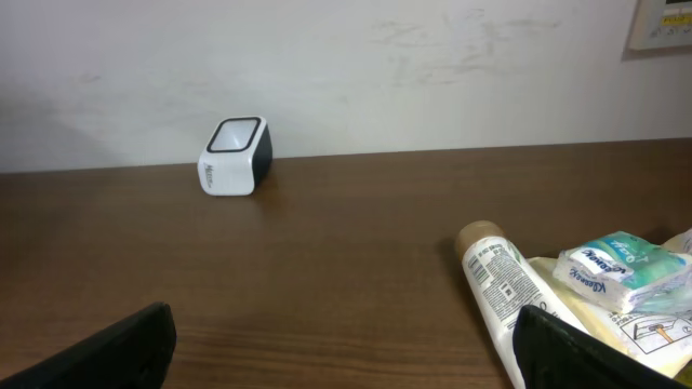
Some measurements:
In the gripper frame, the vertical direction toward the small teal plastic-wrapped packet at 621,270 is down.
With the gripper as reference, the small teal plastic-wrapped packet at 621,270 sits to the right.
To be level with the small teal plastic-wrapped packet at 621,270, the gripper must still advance 0.118 m.
